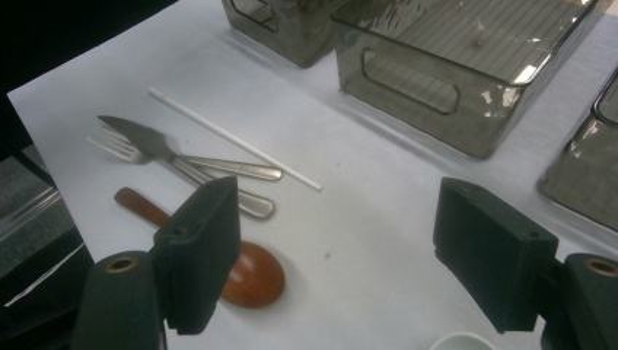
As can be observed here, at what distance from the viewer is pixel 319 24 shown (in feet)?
1.034

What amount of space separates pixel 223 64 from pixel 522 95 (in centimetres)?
30.0

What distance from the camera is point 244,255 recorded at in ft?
0.695

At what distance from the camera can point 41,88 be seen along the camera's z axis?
0.398 m

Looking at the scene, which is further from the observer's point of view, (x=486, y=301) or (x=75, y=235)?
(x=75, y=235)

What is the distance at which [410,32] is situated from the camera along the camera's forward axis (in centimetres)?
34.2

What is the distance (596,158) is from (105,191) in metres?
0.366

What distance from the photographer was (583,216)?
209mm

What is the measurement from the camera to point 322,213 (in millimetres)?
242

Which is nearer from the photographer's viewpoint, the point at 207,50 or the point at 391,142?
the point at 391,142

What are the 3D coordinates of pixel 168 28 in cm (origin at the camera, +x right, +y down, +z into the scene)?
(-19.4, -20.3, 43.5)

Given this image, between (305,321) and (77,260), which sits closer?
(305,321)

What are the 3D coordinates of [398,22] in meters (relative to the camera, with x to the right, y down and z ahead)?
(0.093, -0.158, 0.326)

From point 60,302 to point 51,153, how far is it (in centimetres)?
15.0

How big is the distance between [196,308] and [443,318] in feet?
0.563

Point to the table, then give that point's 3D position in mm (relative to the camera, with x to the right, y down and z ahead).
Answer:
(365, 219), at (42, 33, 234)

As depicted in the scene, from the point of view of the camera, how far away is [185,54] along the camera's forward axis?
0.392 m

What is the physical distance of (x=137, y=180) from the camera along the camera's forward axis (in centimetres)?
29.0
